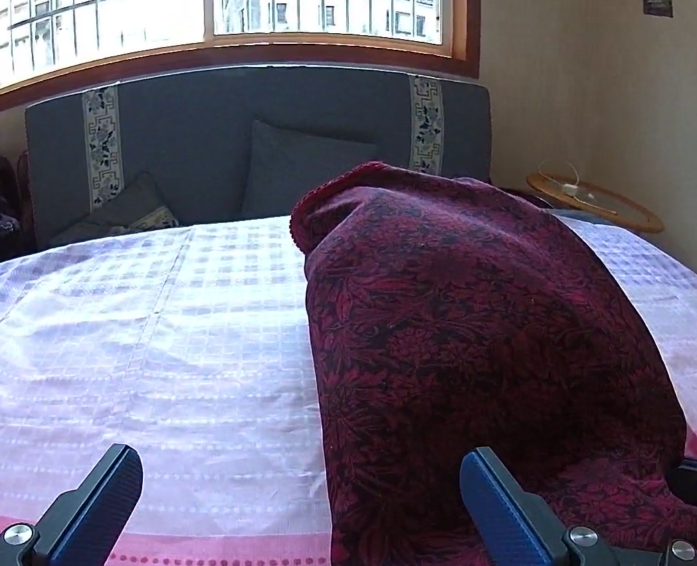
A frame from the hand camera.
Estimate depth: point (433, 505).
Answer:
about 13.1 centimetres
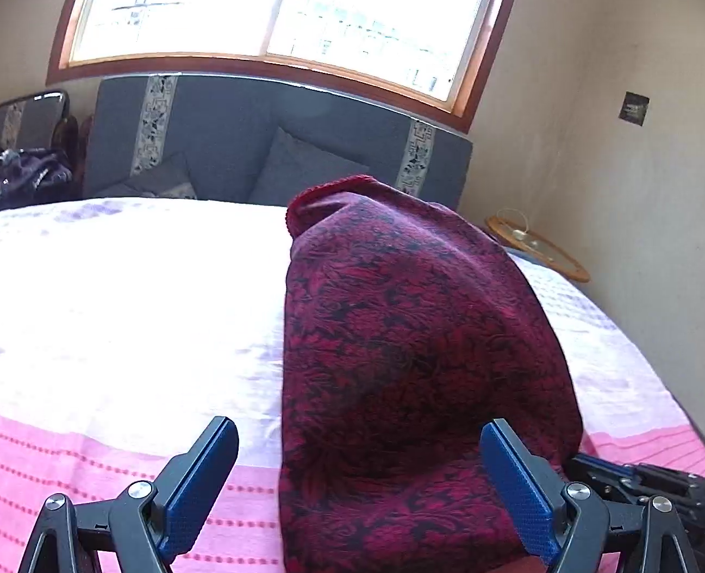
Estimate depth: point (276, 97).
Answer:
about 100.7 centimetres
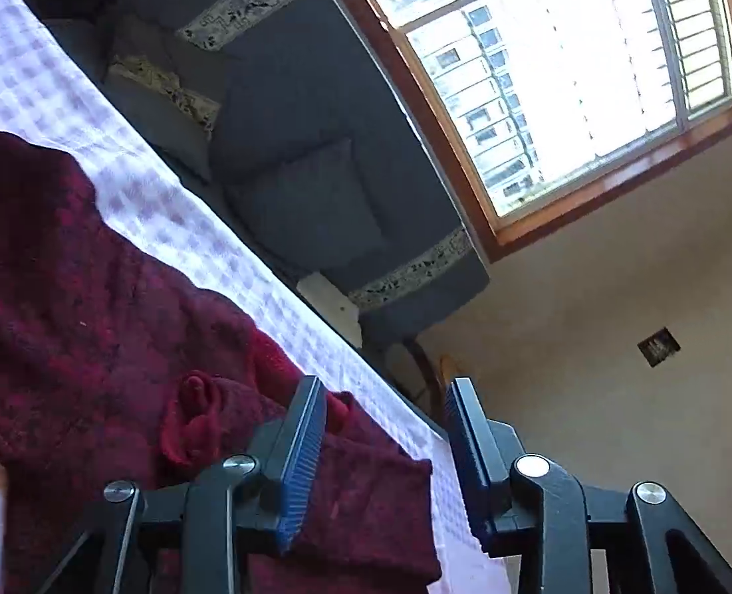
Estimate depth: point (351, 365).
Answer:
about 53.6 centimetres
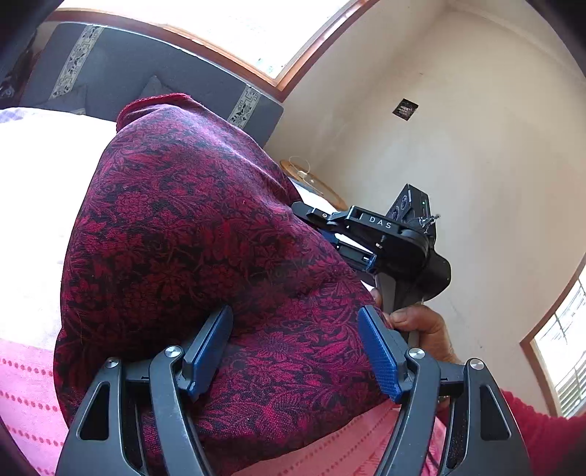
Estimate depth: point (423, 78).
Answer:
about 121.8 centimetres
